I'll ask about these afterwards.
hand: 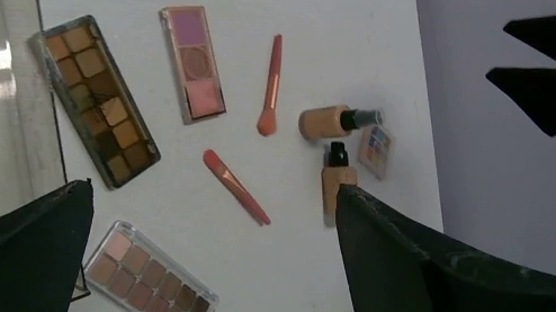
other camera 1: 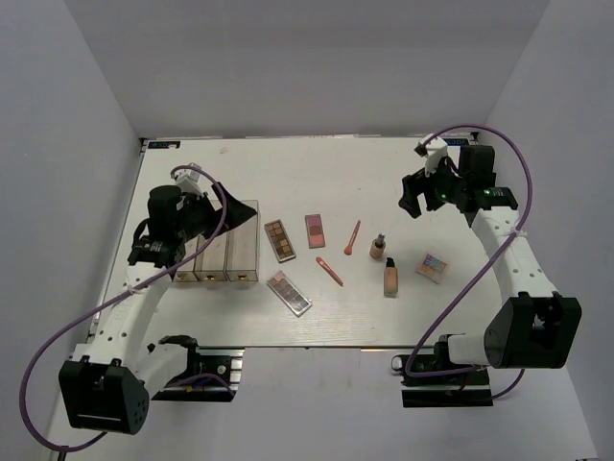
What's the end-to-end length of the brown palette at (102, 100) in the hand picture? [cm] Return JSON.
{"estimate_cm": 13.0}
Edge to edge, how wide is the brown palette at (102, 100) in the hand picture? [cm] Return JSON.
{"estimate_cm": 5.3}
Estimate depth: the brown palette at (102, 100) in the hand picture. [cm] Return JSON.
{"estimate_cm": 34.9}
